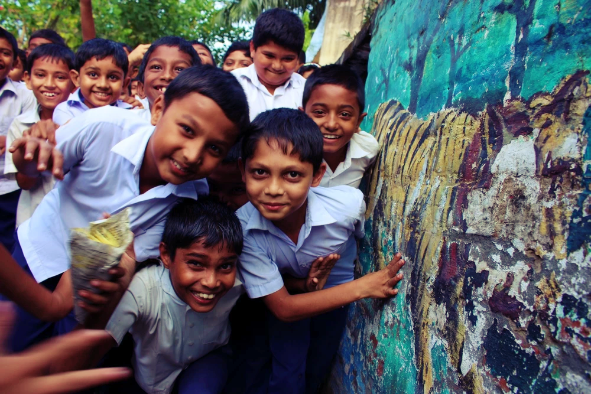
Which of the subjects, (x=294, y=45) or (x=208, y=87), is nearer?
(x=208, y=87)

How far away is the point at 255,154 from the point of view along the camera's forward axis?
1771 mm

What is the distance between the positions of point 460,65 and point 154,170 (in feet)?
4.54

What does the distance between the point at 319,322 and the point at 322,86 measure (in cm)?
138

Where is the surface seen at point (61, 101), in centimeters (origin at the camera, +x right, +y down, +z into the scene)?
(-178, -73, 302)

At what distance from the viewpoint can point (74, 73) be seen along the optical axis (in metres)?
2.87

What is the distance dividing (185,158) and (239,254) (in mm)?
516

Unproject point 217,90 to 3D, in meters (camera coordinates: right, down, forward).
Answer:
(-0.35, -0.47, 1.75)

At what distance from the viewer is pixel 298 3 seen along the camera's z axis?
11.9 metres

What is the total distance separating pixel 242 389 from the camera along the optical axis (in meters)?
2.46

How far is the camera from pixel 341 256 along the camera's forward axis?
2.14 m

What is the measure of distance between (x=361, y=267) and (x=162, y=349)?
1.09 metres

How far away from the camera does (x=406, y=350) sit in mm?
1512

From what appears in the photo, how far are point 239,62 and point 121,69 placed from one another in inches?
49.3

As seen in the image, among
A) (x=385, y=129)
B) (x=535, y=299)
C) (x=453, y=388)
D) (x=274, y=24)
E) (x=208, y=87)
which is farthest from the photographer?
(x=274, y=24)

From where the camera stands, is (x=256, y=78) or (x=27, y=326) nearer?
(x=27, y=326)

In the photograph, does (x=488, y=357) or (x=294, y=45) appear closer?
(x=488, y=357)

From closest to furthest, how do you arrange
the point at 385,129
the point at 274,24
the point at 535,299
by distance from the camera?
the point at 535,299
the point at 385,129
the point at 274,24

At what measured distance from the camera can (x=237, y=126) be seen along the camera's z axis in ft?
5.91

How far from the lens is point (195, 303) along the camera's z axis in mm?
1820

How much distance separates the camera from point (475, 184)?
120cm

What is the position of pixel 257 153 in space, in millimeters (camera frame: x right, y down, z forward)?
(-167, -194, 1766)

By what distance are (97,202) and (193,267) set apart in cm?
55
